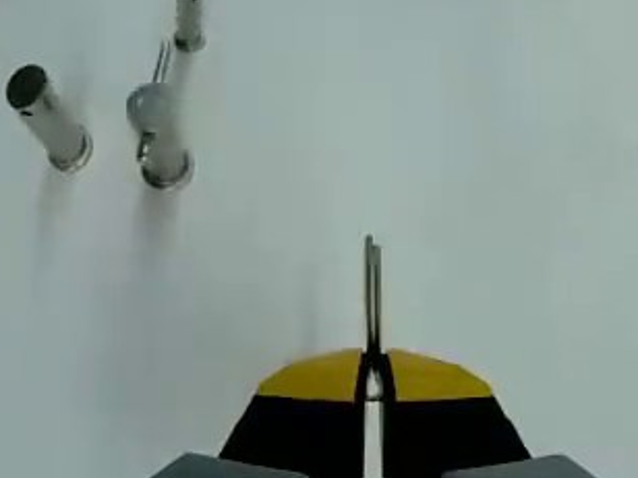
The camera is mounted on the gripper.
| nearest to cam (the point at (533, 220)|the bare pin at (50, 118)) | bare pin at (50, 118) |
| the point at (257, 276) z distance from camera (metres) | 0.208 |
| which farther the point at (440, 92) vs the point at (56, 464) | point at (440, 92) |
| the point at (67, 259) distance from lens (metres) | 0.188 |
